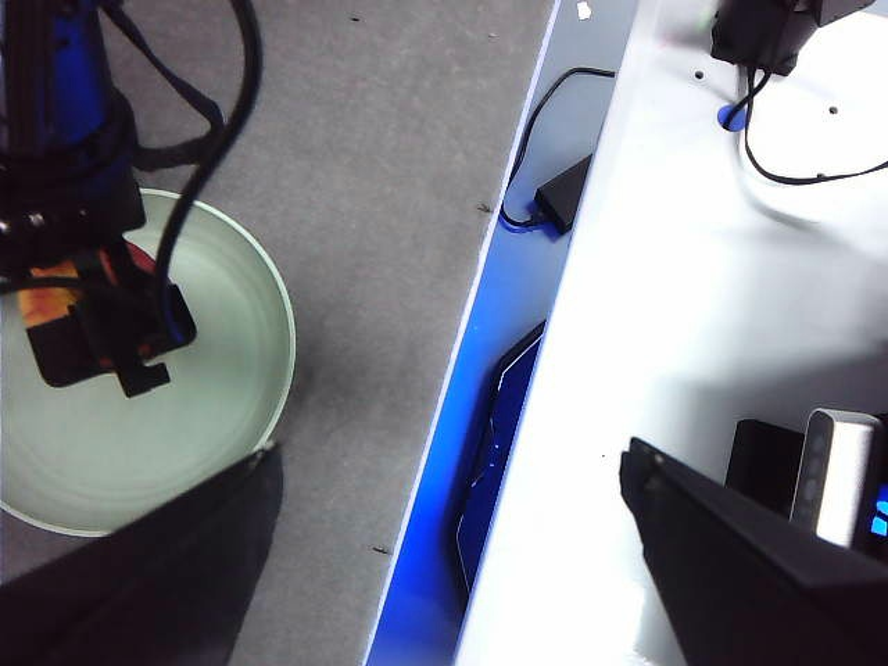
If the hand keeps moving straight where it points, how far until the fingertips are level with the plate at (x=236, y=321)? Answer in cm. Number only.
Answer:
24.5
How far left/right must the TCP travel to sit in line with the plate at (x=236, y=321)? Answer in cm. Number only. Positive means left.
Answer:
13.2
